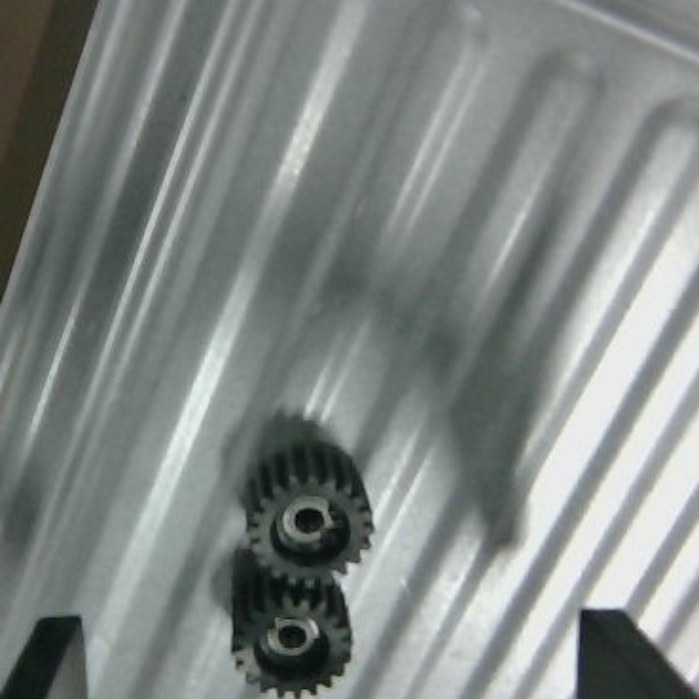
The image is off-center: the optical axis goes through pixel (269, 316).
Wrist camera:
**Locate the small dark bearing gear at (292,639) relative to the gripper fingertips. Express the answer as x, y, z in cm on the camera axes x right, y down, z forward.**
(-0.6, -0.1, 0.0)

